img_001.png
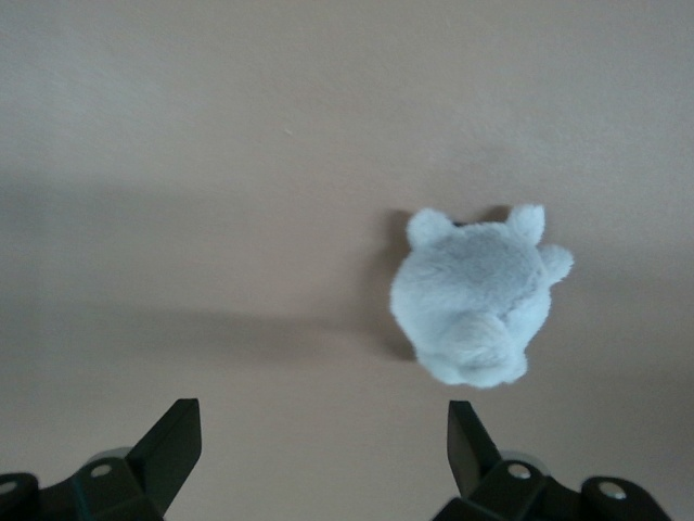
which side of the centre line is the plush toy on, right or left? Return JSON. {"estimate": "right"}
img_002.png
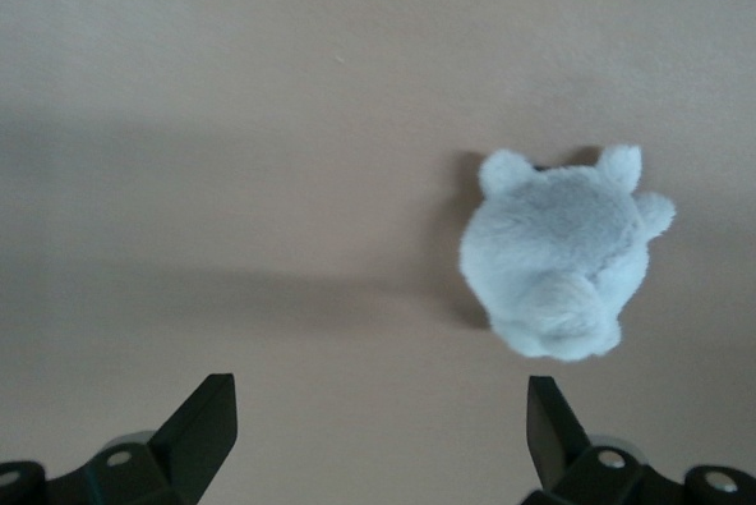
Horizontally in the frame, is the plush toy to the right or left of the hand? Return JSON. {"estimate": "right"}
